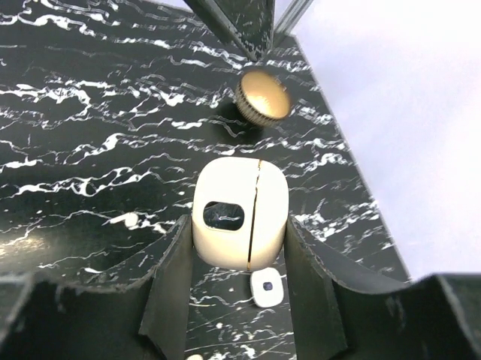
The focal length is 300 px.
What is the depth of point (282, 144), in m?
0.59
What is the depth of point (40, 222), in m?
0.33
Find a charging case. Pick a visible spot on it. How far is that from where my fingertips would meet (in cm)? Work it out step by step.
Where the fingertips would meet: pixel (239, 221), depth ≈ 14.9 cm
Charging case: pixel (251, 185), depth ≈ 13.1 cm
Forward = object depth − fingertip depth = 13.1 − 14.9 = -1.8 cm
Right of the fingertips ≈ 0.5 cm
Down from the fingertips ≈ -1.8 cm
Straight-line distance = √(forward² + right² + down²) = √((-1.8)² + 0.5² + (-1.8)²) = 2.6 cm
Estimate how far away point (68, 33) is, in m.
0.45
